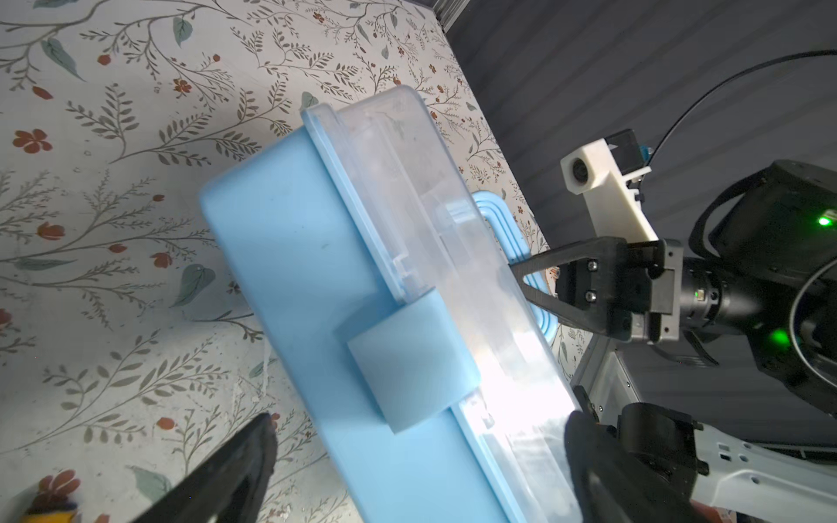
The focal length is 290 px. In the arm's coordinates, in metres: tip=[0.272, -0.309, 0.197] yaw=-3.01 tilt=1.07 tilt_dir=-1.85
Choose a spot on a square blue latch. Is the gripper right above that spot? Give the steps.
Square blue latch: pixel (407, 367)
Spot straight below the gripper: (358, 429)
Offset right in the image ~ 0.007 m
Offset up in the image ~ 0.020 m
Image right, in the arm's axes = (cos(yaw), sin(yaw)) = (cos(-3.01), sin(-3.01)) = (-0.991, -0.131)
Image up, in the arm's axes = (-sin(yaw), cos(yaw)) = (0.131, -0.991)
Move = offset right * image right + offset up * image up = 0.007 * (-0.991, -0.131) + 0.020 * (0.131, -0.991) = (-0.004, -0.021) m
Goal = tip + move = (0.272, -0.309) + (-0.004, -0.021) = (0.268, -0.330) m
Distance to move = sqrt((-0.004)**2 + (-0.021)**2) = 0.021 m
Lined up (within 0.02 m)? 0.021 >= 0.02, so no
